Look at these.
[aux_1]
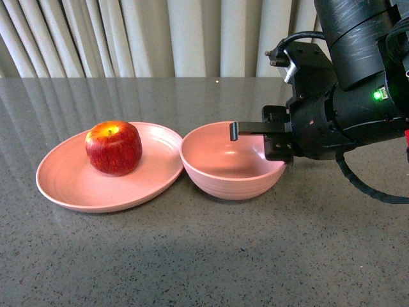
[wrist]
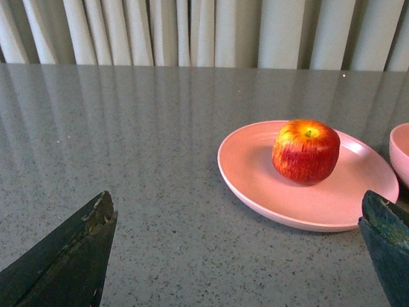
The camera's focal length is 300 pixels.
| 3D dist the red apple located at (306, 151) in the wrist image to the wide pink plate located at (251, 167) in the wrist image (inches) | 3.2 |
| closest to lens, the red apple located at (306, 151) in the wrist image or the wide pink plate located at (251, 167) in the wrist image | red apple |
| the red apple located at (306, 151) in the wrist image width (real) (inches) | 2.6 |
